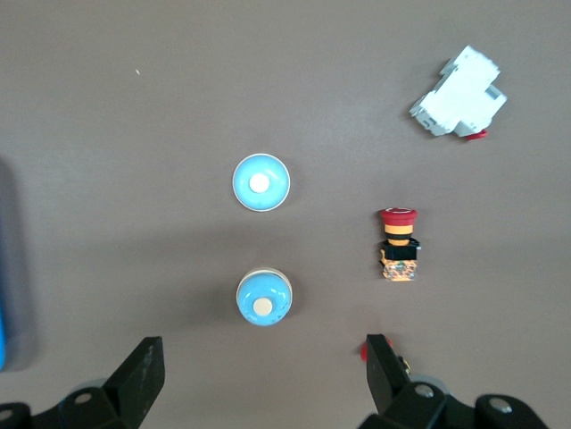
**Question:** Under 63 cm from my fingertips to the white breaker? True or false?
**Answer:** True.

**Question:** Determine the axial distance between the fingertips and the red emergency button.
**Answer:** 20.4 cm.

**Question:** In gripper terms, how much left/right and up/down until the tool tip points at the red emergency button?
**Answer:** Right by 12.9 cm, up by 0.7 cm.

